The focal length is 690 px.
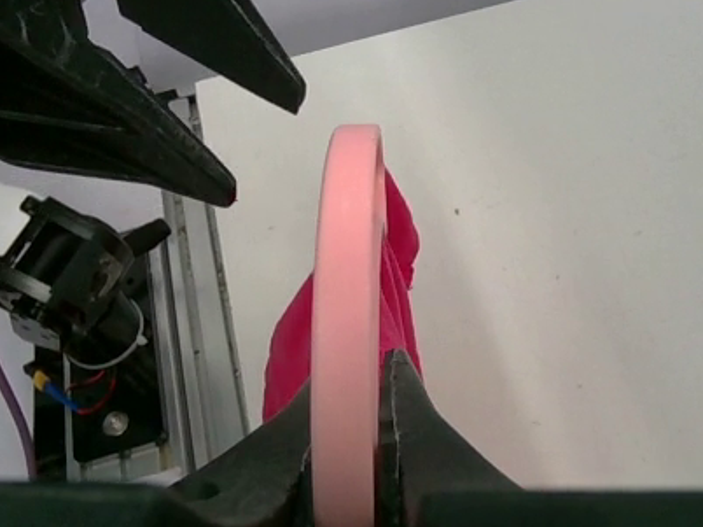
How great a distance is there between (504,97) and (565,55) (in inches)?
3.37

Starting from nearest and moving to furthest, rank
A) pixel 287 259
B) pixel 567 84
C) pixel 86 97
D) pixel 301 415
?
pixel 301 415
pixel 86 97
pixel 287 259
pixel 567 84

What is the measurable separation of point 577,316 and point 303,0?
44.2 centimetres

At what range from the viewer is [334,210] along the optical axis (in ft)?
0.284

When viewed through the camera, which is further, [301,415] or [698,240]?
[698,240]

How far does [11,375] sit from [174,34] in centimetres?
43.2

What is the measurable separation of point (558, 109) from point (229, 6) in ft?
1.608

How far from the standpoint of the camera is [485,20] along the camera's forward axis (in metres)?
0.735

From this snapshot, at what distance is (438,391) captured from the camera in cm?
51.2

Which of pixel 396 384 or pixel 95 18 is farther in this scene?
pixel 95 18

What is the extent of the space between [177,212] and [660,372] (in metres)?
0.443

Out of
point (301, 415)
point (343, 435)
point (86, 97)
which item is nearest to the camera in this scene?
point (343, 435)

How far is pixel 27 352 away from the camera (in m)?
0.590

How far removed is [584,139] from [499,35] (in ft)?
0.545

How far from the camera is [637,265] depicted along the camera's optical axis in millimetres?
545

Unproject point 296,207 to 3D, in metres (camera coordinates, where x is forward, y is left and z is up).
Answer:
(0.631, 0.049, 0.051)

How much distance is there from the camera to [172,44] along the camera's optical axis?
25.4 centimetres

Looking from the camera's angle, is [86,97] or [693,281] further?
[693,281]

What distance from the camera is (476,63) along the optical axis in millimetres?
700

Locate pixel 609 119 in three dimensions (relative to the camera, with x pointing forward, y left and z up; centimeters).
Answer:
(63.3, -24.3, 13.5)

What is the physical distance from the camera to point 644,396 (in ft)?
1.589

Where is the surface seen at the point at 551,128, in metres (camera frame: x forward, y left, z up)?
(0.638, -0.189, 0.127)

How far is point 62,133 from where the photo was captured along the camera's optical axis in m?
0.222
